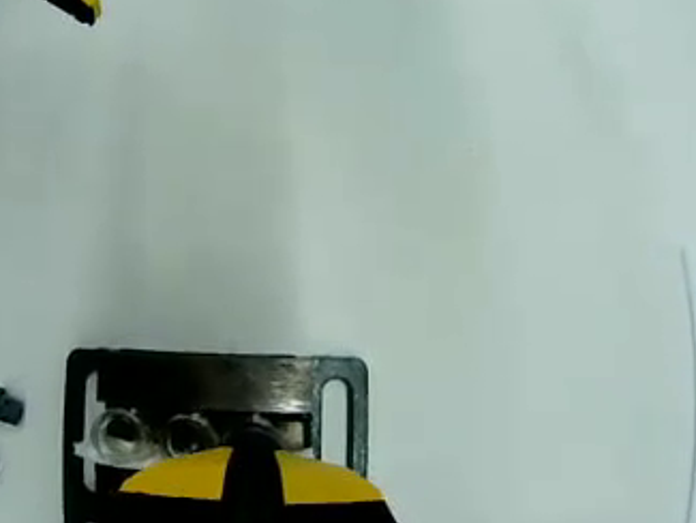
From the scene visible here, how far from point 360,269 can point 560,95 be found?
0.201 m

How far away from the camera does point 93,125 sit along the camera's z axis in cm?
21.4

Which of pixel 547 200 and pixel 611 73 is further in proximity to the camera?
pixel 611 73

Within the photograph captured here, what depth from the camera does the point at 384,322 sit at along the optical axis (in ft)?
0.709

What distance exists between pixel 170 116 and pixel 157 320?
0.112 meters

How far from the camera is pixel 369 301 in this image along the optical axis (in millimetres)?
218

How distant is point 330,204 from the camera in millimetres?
227

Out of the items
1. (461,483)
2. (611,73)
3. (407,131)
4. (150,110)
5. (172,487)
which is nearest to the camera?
(172,487)

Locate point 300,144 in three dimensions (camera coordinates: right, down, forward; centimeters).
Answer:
(-2.4, -6.1, 23.4)

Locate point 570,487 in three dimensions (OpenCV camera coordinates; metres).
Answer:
(0.132, 0.125, 0.212)

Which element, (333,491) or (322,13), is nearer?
(333,491)

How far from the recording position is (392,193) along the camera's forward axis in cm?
23.6

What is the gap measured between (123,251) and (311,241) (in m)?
0.092

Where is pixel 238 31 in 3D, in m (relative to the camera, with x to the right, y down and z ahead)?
(-0.062, -0.143, 0.250)

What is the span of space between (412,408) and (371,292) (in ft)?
0.194

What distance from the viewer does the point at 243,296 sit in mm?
206

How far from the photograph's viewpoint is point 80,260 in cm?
19.4

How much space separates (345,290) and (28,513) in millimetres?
192

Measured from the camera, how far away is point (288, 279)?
213 millimetres

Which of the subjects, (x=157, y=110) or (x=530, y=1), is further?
(x=530, y=1)

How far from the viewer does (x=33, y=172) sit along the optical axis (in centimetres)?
20.0

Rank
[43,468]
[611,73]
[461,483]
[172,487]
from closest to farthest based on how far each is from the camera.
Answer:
[172,487], [43,468], [461,483], [611,73]

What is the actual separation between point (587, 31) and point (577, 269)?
0.739 ft
